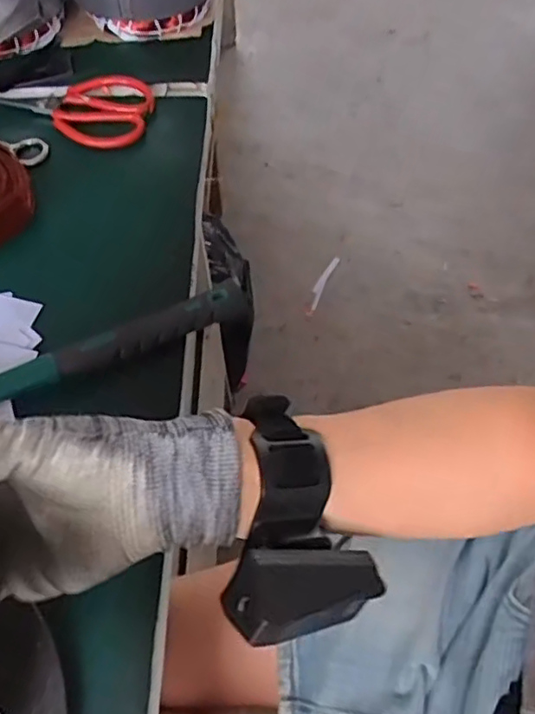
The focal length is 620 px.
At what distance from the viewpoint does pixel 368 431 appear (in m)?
0.326

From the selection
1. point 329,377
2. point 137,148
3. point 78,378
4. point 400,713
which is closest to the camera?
point 78,378

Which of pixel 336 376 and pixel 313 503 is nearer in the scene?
pixel 313 503

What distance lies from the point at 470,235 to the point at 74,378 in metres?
1.169

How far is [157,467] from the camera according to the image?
0.900 ft

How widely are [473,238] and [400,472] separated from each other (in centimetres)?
118.9

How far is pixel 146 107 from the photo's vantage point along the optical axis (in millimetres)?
548

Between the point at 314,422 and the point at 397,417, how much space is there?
0.047m

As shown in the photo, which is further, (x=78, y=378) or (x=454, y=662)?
(x=454, y=662)

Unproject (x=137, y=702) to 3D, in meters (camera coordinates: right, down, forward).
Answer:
(-0.070, 0.183, 0.352)

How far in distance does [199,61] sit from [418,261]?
866 mm

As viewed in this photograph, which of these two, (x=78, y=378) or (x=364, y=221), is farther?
(x=364, y=221)

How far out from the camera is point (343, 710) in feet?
1.604

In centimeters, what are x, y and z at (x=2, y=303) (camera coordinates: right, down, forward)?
(-20.0, -4.1, 46.1)

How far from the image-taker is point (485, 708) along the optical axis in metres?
0.407

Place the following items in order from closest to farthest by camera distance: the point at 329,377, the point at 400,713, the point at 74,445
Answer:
the point at 74,445 → the point at 400,713 → the point at 329,377

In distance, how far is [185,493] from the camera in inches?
10.98

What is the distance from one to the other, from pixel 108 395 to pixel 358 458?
19.3 cm

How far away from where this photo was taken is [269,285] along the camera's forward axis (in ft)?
4.288

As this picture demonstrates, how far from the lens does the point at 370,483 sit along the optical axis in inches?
12.59

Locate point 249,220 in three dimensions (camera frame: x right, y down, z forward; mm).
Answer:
(-41, -312, 1394)

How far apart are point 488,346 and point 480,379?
2.63 inches

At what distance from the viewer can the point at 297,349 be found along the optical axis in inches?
48.19
